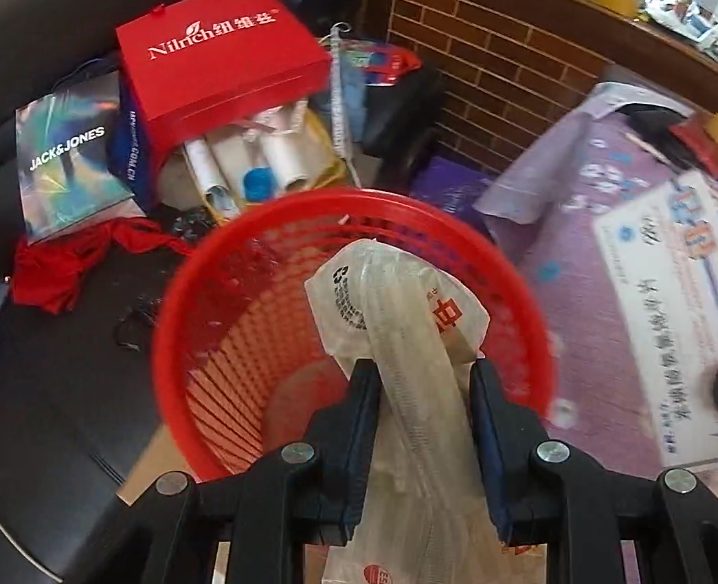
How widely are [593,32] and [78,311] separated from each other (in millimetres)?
1129

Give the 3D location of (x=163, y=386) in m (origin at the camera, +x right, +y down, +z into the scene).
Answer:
(-0.091, 0.044, 0.176)

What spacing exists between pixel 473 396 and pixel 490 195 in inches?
22.41

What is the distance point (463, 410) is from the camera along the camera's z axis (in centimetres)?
10.5

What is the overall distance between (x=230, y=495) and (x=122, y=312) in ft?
2.093

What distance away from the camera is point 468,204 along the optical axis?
102.0 cm

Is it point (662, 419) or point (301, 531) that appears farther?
point (662, 419)

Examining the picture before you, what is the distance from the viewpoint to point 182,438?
16.6 cm

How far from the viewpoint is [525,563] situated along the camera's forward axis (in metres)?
0.091

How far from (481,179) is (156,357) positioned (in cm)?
104.5

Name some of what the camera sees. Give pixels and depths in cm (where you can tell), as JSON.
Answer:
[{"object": "red mesh basket", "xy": [236, 354]}, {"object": "large white printed sheet", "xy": [690, 300]}, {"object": "purple flowered cloth", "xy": [608, 412], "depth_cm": 22.0}, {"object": "plastic bag", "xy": [400, 354], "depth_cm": 10.9}]

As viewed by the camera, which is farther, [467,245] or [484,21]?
[484,21]

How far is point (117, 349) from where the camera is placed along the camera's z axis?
57.3 cm

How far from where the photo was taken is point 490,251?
9.72 inches

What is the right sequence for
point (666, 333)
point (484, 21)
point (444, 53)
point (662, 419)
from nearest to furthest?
point (662, 419) → point (666, 333) → point (484, 21) → point (444, 53)

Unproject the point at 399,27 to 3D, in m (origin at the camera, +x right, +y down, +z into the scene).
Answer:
(0.086, -0.709, 0.974)

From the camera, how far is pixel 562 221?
0.331 m

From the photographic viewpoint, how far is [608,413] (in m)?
0.220
